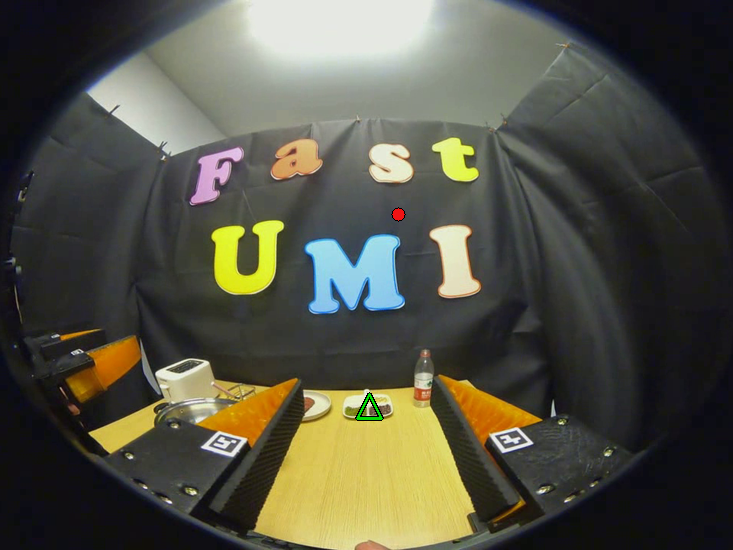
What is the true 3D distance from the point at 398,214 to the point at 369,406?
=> approx. 0.801 m
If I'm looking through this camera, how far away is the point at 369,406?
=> approx. 0.698 m
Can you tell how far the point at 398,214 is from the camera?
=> approx. 0.931 m
